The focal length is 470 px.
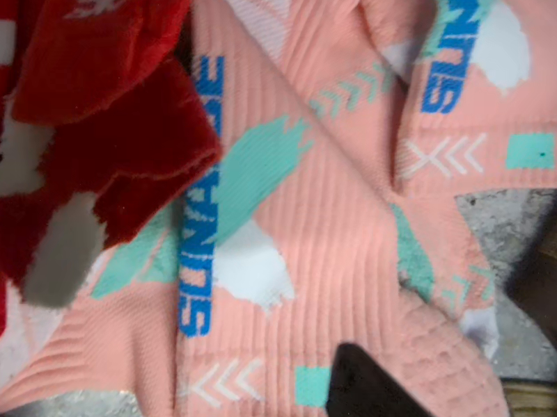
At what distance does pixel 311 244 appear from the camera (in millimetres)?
174

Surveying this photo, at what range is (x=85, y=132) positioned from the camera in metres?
0.12

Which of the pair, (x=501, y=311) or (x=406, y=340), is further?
(x=501, y=311)

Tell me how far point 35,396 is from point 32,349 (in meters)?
0.02

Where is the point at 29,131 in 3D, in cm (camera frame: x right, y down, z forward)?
(-7.2, -2.0, 12.3)

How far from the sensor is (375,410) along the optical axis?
0.09m

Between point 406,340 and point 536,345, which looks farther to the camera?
point 536,345

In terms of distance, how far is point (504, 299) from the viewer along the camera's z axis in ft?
0.82

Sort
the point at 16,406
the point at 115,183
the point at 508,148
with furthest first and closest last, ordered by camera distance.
the point at 508,148, the point at 16,406, the point at 115,183

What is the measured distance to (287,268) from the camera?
0.572 ft

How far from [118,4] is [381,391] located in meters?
0.09

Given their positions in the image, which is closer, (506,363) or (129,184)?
(129,184)

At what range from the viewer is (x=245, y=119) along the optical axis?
0.14 meters

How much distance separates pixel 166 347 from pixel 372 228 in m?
0.08

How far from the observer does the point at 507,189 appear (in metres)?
0.24

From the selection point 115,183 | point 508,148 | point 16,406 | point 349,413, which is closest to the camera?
point 349,413

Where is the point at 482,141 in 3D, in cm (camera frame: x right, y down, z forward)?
(7.8, -2.8, 21.3)

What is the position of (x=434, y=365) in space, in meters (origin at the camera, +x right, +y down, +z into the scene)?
(0.052, 0.050, 0.204)

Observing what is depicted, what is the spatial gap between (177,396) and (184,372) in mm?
11

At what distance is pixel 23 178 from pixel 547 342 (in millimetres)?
241

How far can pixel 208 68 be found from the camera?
133 mm

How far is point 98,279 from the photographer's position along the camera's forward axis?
0.535ft

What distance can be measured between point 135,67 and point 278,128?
6.7 cm
